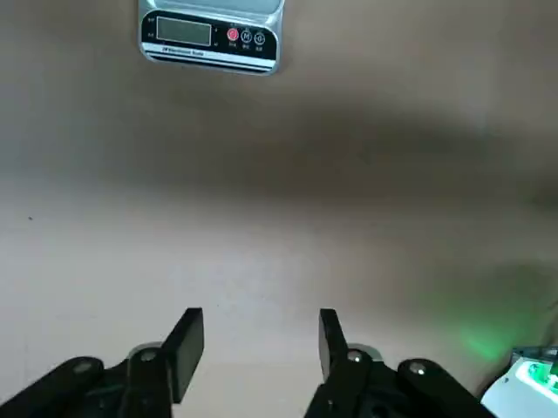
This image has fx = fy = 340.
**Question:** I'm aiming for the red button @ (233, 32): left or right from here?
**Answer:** Left.

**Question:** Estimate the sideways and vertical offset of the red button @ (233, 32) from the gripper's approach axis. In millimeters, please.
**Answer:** Left by 47 mm and up by 218 mm.

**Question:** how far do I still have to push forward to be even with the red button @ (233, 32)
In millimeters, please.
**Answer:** About 234 mm.

